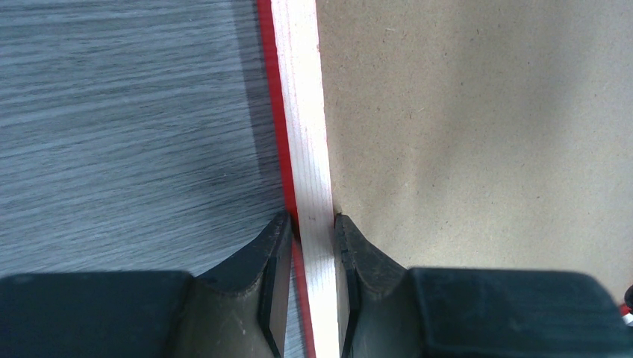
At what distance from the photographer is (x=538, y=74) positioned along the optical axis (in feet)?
0.543

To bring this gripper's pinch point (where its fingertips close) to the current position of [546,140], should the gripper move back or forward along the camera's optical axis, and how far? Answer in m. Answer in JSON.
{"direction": "forward", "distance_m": 0.036}

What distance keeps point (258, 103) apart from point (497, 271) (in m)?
0.111

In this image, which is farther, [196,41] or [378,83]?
[378,83]

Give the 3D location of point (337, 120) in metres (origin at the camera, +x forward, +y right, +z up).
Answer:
(0.135, 0.009, 0.025)

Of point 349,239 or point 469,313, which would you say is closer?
point 469,313

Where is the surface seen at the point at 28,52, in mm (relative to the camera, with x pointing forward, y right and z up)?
(98, -89, 40)

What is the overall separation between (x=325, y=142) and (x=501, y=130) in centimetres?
10.2

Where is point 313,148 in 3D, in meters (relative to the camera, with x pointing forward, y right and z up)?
(0.129, -0.001, 0.013)

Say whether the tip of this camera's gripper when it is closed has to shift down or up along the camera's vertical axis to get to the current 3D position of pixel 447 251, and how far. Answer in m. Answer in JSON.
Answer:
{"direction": "down", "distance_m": 0.023}

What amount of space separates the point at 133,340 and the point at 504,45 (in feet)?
0.592

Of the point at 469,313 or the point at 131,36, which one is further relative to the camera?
the point at 131,36

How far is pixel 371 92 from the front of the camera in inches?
5.36

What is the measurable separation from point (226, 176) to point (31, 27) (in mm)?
76

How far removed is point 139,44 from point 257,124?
0.160ft

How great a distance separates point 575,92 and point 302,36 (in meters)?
0.165

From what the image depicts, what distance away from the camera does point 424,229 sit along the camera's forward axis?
17.3 centimetres

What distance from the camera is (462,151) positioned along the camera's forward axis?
16.4cm

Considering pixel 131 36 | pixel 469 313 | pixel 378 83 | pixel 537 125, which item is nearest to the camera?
pixel 469 313

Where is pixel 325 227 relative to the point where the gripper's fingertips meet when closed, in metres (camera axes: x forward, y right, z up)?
(-0.008, 0.006, -0.002)

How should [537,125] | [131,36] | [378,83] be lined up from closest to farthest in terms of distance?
[131,36] → [378,83] → [537,125]

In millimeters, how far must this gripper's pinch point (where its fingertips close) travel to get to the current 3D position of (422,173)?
60

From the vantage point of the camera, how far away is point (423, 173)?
0.526ft

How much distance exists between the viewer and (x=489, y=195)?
0.599ft

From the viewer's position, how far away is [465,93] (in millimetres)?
153

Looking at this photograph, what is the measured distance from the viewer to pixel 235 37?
4.64 inches

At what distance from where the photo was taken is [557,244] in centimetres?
22.5
